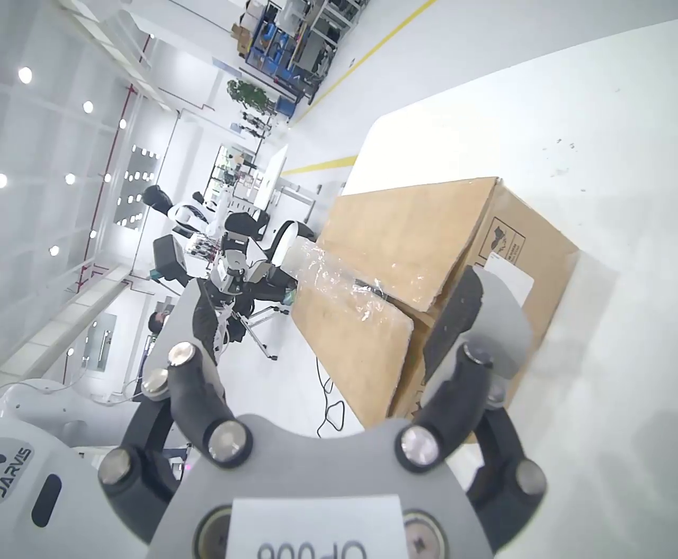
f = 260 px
Q: Now determine: the box at pixel (x=401, y=227) or pixel (x=377, y=108), which is farther from the camera?
a. pixel (x=377, y=108) b. the box at pixel (x=401, y=227)
A: a.
Q: Would you say pixel (x=285, y=362) sits under 2 metres away from the camera?
a. Yes b. No
A: b.
Q: am i right that pixel (x=90, y=147) is further from camera than pixel (x=174, y=7)
a. No b. Yes
A: b.
Q: i need the depth for pixel (x=528, y=162)
a. 0.32 metres b. 0.69 metres
A: a.
